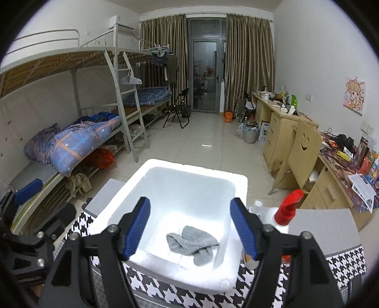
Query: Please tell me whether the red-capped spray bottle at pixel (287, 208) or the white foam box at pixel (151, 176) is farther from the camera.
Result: The white foam box
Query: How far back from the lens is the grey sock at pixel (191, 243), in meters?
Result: About 0.250 m
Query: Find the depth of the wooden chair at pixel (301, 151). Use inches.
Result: About 33.3 in
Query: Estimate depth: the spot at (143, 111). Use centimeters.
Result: About 233.6 cm
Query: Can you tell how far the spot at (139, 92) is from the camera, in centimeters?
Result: About 300.6 cm
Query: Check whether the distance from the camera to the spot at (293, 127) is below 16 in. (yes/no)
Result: No
